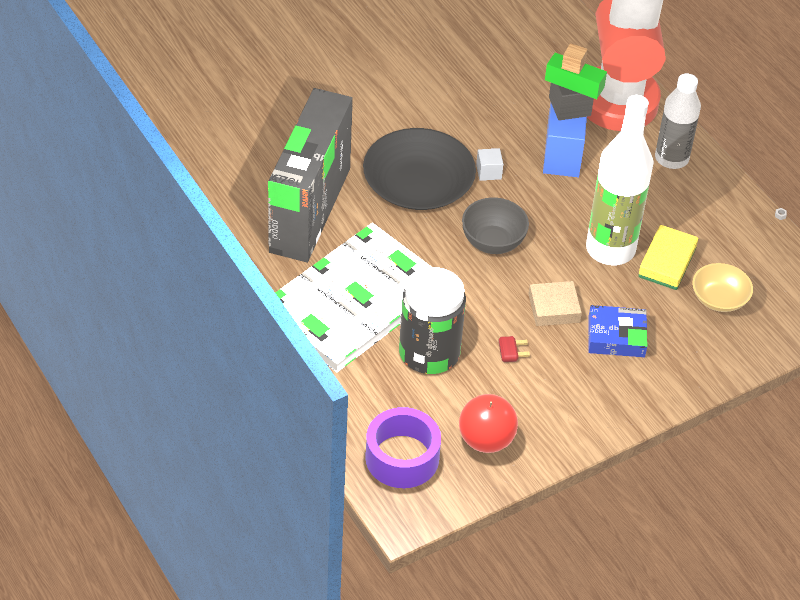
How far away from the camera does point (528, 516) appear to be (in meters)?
3.504

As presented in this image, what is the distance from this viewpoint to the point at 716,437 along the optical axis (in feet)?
11.926

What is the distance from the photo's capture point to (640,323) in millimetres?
2886

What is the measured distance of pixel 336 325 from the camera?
9.410ft

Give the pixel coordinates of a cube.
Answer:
(489, 164)

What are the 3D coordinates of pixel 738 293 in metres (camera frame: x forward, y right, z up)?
(2.959, 0.502, 0.010)

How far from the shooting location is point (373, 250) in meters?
2.965

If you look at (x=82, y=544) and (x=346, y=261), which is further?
(x=82, y=544)

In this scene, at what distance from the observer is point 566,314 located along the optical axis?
2898 mm

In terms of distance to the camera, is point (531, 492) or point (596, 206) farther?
point (596, 206)

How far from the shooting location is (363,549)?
344.4 centimetres

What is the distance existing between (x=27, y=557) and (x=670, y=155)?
1.281 m

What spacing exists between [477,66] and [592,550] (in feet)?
2.838

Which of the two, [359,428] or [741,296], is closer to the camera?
[359,428]

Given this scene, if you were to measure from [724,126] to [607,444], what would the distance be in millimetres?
1548

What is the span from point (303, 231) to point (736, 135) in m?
1.508

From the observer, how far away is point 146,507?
3323 mm

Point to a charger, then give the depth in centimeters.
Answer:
[511,349], 286.1 centimeters

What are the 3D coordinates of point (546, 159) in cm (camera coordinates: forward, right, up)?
(308.7, 22.6, 21.7)
